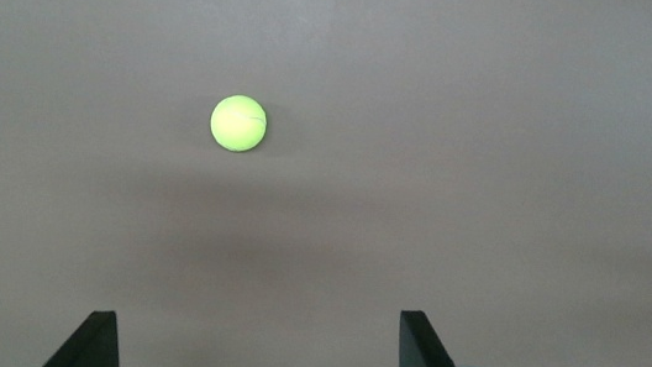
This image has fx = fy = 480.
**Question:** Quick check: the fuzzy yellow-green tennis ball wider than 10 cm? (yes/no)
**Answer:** no

